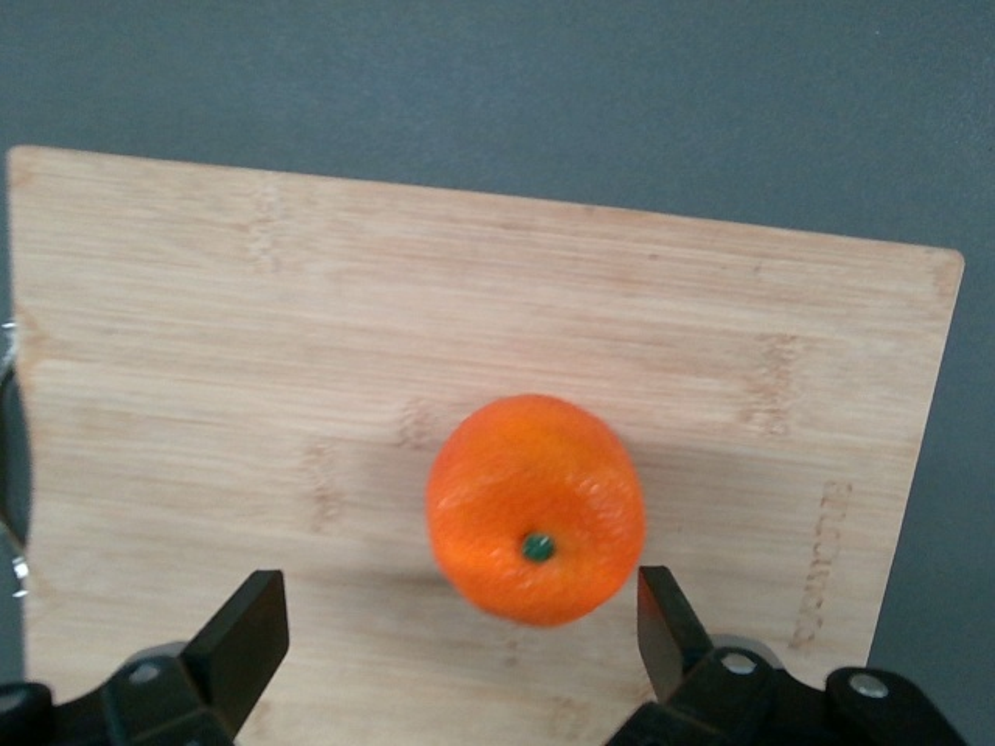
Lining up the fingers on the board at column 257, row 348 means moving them 78 mm left and 68 mm up.
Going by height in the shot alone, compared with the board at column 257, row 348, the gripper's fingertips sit lower.
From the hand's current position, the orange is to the right.
